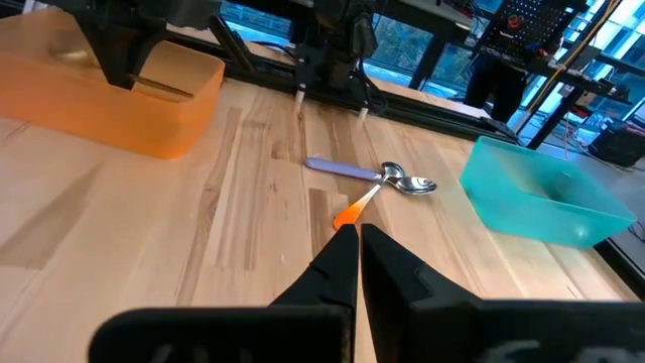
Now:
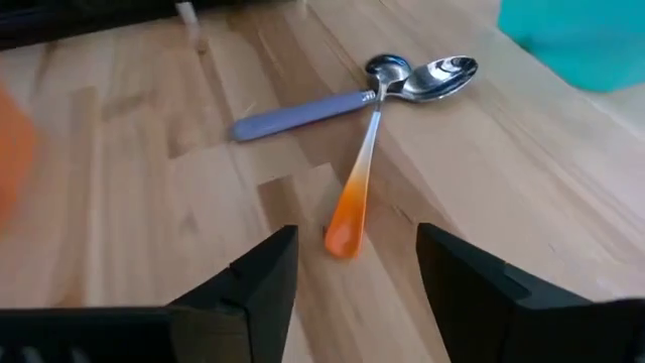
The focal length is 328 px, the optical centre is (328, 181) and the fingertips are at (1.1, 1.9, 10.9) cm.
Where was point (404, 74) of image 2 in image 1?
[399, 175]
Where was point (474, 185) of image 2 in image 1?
[411, 235]
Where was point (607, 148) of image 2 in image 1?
[483, 252]
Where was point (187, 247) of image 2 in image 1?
[270, 196]
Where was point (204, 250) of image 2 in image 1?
[277, 201]
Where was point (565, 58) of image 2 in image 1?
[482, 206]
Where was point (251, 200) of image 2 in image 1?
[305, 192]
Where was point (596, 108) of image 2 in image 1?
[487, 235]
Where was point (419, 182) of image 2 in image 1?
[386, 224]
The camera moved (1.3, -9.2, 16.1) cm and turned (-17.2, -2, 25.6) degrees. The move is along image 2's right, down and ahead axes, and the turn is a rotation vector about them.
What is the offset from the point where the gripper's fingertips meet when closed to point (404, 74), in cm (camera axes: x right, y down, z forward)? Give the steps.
Match in image 1: (399, 175)
Lens distortion: small
Without the rotation = (399, 175) rotated by (17.2, 2, -25.6) degrees = (383, 40)
Disparity in y = 40 - 74 = -34 px
Pixels from centre = 40 - 181 = -141 px
Depth = (focal length * move down - pixels from centre * move ahead) / disparity = (328 * (-9.2) - (-141) * 16.1) / (-34) = (-3017.6 - (-2270.1)) / (-34) = -747.5 / (-34) = 22.0 cm
Right of the camera = (x - centre x) * depth / focal length = (404 - 328) * 22.0 / 328 = 5.1 cm
Down from the camera = (y - centre y) * depth / focal length = (74 - 181) * 22.0 / 328 = -7.2 cm
Offset = (right, down, depth) - fingertips = (5.1, -7.2, 22.0) - (1.1, 1.9, 10.9) = (4.0, -9.1, 11.1) cm
Is that point where the fingertips would close? no
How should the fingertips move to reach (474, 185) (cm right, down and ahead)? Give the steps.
Match in image 1: (411, 235)
Lens distortion: small
Without the rotation = (411, 235) rotated by (17.2, 2, -25.6) degrees = (418, 94)
Disparity in y = 94 - 185 = -91 px
Pixels from centre = 94 - 181 = -87 px
Depth = (focal length * move down - pixels from centre * move ahead) / disparity = (328 * (-9.2) - (-87) * 16.1) / (-91) = (-3017.6 - (-1400.7)) / (-91) = -1616.9 / (-91) = 17.8 cm
Right of the camera = (x - centre x) * depth / focal length = (474 - 328) * 17.8 / 328 = 7.9 cm
Down from the camera = (y - centre y) * depth / focal length = (185 - 181) * 17.8 / 328 = 0.2 cm
Offset = (right, down, depth) - fingertips = (7.9, 0.2, 17.8) - (1.1, 1.9, 10.9) = (6.8, -1.7, 6.9) cm
Is that point where the fingertips would close? no
